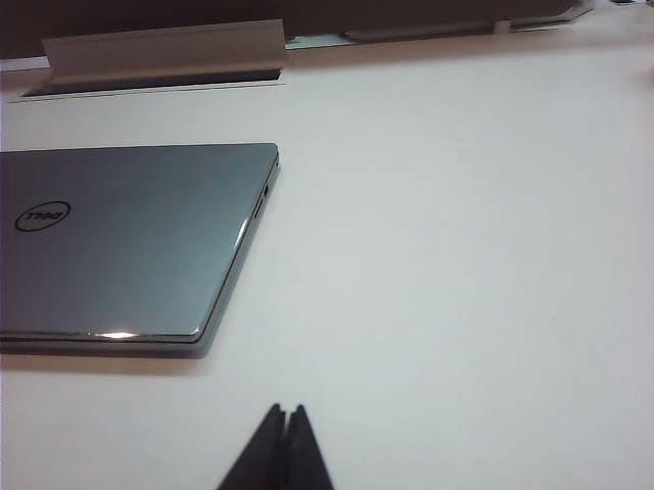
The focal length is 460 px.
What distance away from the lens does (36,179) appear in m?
0.409

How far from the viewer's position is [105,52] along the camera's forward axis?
71.1cm

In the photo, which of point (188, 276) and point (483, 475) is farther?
point (188, 276)

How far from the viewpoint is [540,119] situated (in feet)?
1.510

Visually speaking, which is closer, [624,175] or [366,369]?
[366,369]

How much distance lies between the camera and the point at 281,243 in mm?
337

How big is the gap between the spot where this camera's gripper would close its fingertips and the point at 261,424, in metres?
0.136

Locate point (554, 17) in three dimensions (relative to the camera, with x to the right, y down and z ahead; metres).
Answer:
(0.332, -0.338, 0.699)

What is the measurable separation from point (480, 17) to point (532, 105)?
10.94 inches

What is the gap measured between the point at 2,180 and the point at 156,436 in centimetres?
31.8

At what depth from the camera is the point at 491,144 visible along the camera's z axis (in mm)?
428

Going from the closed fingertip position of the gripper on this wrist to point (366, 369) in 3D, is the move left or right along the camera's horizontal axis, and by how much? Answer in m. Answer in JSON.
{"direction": "right", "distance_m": 0.027}

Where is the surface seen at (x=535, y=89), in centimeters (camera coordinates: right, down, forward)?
(22.6, -17.2, 52.0)

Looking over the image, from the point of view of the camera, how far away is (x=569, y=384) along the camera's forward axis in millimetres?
228

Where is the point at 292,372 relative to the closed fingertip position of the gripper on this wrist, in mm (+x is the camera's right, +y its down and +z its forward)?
(-12, 31, 152)

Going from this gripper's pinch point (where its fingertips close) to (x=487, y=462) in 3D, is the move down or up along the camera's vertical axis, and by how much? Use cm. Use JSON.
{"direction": "down", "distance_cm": 5.7}

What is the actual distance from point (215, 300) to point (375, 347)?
9.7cm

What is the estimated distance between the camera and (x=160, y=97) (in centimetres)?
61.1

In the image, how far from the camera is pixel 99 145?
1.661ft

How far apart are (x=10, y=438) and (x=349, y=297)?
19.1 centimetres

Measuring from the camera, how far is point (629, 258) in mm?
293

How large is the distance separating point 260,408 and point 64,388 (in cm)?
11.1

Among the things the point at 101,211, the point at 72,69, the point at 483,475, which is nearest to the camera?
the point at 483,475

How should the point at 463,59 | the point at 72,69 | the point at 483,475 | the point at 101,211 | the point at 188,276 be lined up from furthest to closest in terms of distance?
the point at 72,69 → the point at 463,59 → the point at 101,211 → the point at 188,276 → the point at 483,475

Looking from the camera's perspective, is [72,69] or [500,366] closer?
[500,366]

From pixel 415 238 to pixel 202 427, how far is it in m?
0.184

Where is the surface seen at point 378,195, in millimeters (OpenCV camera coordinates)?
(37, -39, 377)
